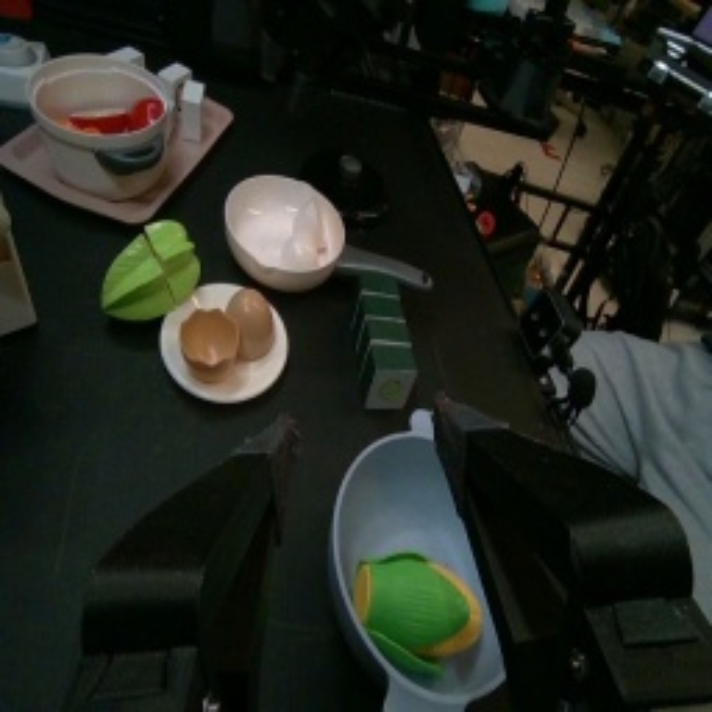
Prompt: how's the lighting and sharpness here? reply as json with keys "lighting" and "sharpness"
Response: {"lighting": "dim", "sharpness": "a bit soft"}

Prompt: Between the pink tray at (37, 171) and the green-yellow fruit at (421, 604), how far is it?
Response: 18.0in.

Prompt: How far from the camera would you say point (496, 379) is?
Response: 17.4in.

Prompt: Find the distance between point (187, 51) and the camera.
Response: 24.9in.

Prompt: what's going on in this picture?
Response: a black two-fingered gripper is held over a dark table set with toy kitchen items, including a pot, a pan, a plate with eggshells and a basin with toy corn in it.

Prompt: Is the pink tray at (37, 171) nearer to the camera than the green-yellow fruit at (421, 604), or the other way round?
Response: The green-yellow fruit.

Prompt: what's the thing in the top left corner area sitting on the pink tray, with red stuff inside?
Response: it's a light-coloured toy cooking pot with a grey handle.

